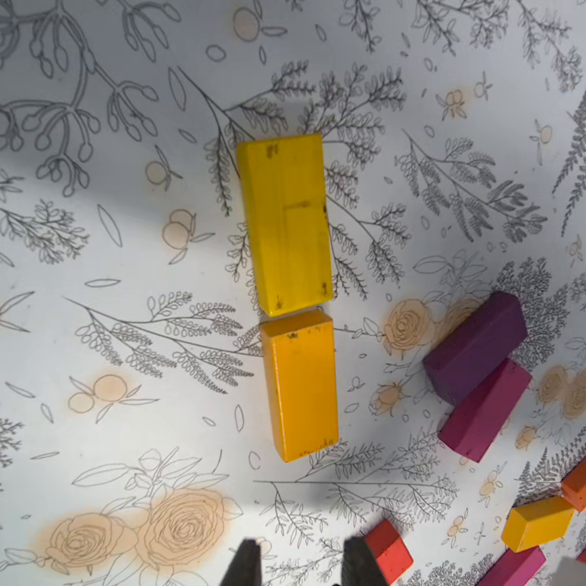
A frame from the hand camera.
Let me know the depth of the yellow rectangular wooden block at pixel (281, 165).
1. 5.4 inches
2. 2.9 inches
1. 5.4 inches
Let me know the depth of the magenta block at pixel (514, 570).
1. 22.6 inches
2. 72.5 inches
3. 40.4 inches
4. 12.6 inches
4. 12.6 inches
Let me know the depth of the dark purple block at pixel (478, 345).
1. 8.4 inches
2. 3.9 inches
1. 8.4 inches
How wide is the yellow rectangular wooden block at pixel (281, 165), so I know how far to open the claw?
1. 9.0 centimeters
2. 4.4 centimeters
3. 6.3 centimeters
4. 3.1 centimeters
4. 3.1 centimeters
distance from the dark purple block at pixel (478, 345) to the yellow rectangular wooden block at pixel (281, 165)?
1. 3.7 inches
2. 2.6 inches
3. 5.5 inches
3. 5.5 inches
